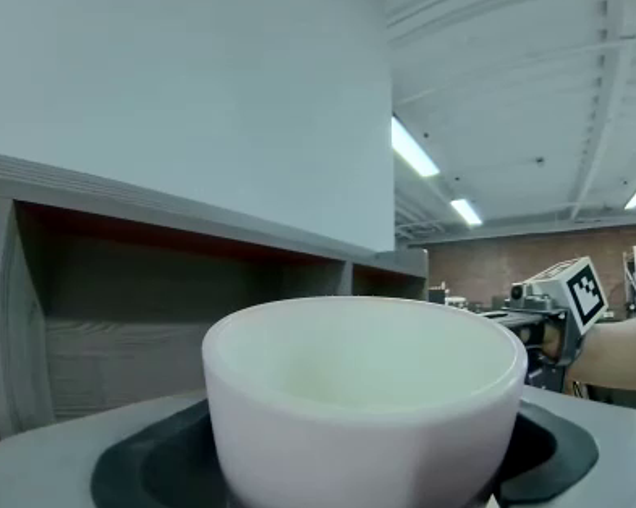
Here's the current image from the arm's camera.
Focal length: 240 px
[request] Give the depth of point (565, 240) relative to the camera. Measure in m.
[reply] 3.243
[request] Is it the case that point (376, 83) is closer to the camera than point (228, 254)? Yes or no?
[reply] No.
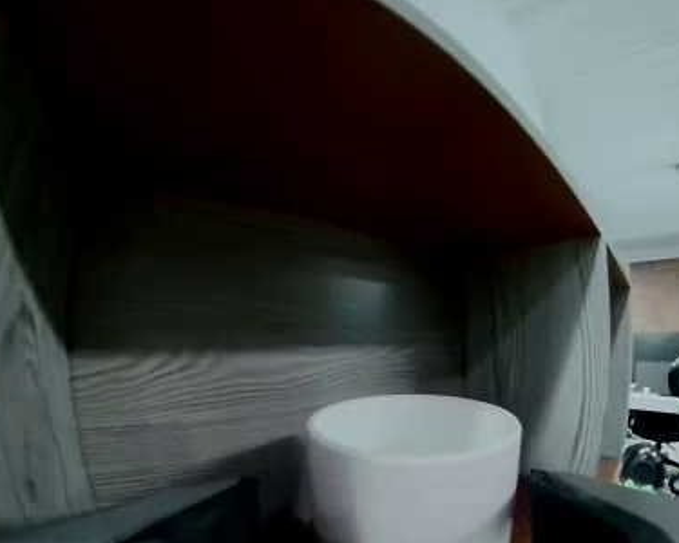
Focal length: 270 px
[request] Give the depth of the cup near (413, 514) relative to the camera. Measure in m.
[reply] 0.050
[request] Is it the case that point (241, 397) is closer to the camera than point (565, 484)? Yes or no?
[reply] No.
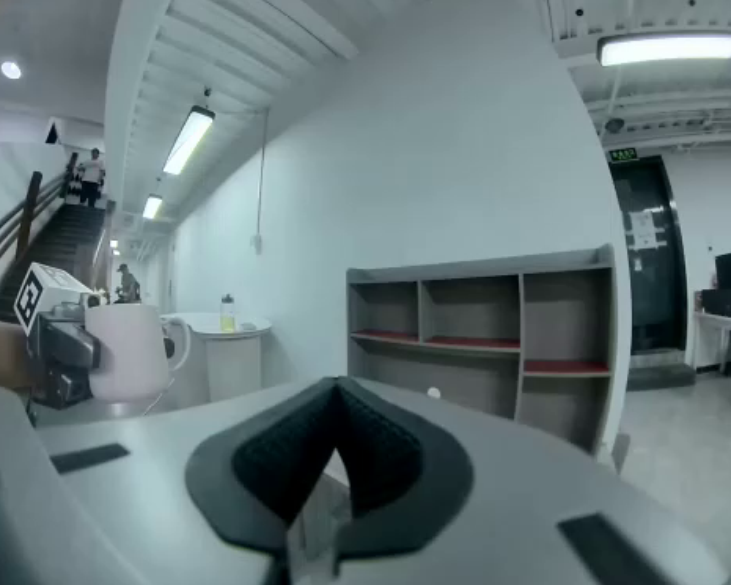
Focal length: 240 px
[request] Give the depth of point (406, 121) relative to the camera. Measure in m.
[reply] 0.936
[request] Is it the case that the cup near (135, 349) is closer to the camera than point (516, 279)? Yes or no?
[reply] Yes.
